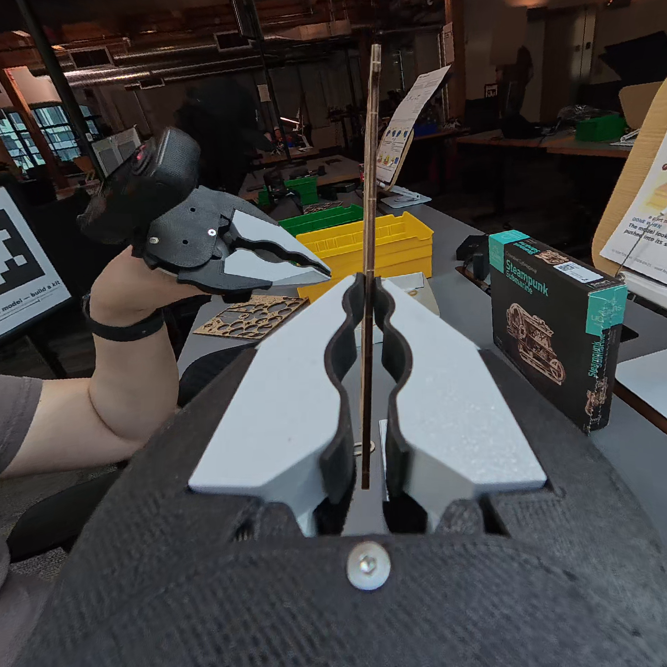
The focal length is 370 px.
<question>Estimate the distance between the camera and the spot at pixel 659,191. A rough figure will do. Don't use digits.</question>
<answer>Thirty-two centimetres.</answer>
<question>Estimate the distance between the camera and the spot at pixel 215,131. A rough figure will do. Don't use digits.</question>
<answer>One hundred twenty-one centimetres.</answer>
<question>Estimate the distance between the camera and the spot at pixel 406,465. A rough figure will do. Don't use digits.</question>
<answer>Seven centimetres.</answer>
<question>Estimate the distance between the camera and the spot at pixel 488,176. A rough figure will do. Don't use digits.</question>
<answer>Three hundred sixty-nine centimetres.</answer>
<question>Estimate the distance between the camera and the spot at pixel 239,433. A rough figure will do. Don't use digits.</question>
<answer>Eight centimetres.</answer>
